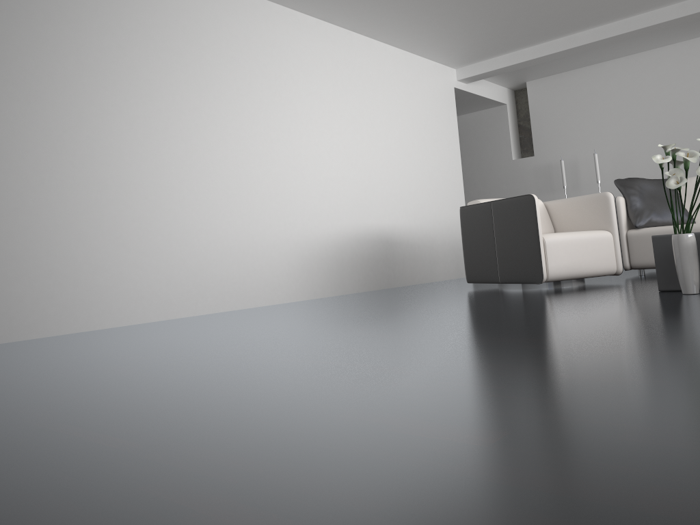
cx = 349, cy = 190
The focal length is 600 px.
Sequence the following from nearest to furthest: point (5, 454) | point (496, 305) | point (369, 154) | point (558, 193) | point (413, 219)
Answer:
1. point (5, 454)
2. point (496, 305)
3. point (369, 154)
4. point (413, 219)
5. point (558, 193)

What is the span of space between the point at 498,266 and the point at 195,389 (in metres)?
3.22

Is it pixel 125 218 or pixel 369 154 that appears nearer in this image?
pixel 125 218

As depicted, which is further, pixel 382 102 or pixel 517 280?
pixel 382 102

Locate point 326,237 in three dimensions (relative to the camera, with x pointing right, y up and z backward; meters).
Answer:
(-0.20, -0.41, -5.20)

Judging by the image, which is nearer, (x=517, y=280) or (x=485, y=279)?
(x=517, y=280)

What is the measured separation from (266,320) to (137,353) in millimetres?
1041

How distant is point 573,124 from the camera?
770cm

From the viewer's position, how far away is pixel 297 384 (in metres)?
1.55

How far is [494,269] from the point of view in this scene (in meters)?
4.46

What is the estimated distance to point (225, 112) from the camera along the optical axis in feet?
14.9

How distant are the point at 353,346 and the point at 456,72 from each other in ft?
18.6

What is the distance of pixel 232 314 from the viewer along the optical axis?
3982 mm

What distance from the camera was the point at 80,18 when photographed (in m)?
3.76

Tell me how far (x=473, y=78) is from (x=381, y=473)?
681 centimetres

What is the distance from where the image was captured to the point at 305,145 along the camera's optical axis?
5147 mm

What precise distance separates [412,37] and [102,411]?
531 centimetres

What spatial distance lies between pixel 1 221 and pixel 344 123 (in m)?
3.07

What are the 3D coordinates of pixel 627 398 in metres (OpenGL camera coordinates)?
(0.54, -0.41, -1.17)

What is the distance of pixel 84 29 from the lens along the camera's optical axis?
377 centimetres

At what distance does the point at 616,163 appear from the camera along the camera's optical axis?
7.33 m

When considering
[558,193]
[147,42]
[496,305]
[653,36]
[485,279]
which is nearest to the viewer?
[496,305]

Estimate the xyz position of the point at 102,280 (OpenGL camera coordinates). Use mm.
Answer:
(-1501, -547, -3645)
